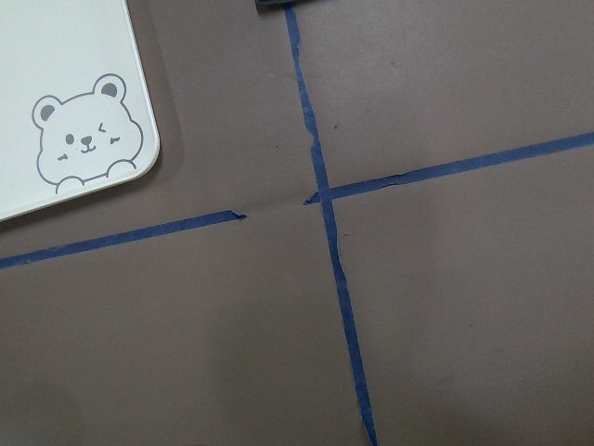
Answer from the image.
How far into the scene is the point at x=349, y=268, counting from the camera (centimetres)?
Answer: 37.2
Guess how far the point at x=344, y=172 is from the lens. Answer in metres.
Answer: 0.377
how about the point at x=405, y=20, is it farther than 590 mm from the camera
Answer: no
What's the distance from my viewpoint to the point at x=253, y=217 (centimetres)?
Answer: 38.7
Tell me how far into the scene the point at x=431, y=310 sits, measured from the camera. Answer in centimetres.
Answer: 36.0
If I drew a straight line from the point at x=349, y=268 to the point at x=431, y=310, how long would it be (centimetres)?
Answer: 7.6
